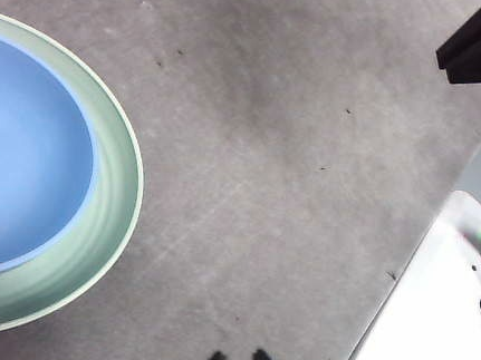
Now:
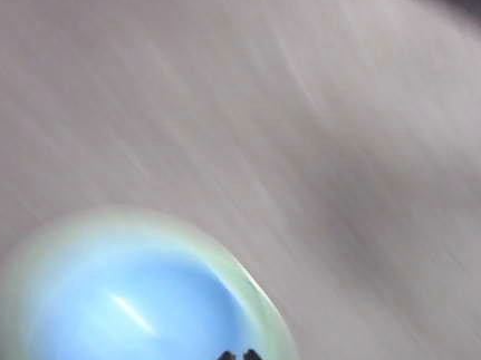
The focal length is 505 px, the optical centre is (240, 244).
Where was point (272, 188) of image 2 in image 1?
[158, 0]
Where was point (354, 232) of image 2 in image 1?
[251, 72]
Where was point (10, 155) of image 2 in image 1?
out of view
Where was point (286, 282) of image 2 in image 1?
[165, 121]
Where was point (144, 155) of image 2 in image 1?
out of view
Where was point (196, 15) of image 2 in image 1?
out of view
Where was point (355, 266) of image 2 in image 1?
[247, 113]
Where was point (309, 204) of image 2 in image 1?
[202, 29]
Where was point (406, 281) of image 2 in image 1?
[300, 137]
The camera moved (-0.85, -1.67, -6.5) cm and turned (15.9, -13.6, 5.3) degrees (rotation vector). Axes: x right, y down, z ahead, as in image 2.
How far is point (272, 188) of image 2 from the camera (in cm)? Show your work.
Match in image 1: (158, 0)
Lens distortion: small
Corrected for the turn = (158, 0) rotated by (-15.9, 13.6, -5.3) degrees = (267, 161)
Parallax in y = 161 − 188 = -27 px
Pixels from centre = 161 − 244 = -83 px
Depth = (focal length × move down − pixels from centre × move ahead) / parallax = (505 × (-1.67) − (-83) × (-6.5)) / (-27) = (-843.35 − 539.5) / (-27) = -1382.85 / (-27) = 51.2 cm
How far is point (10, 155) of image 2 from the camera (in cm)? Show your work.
Match in image 1: out of view, so can't triangulate
Depth ≈ 47.2 cm
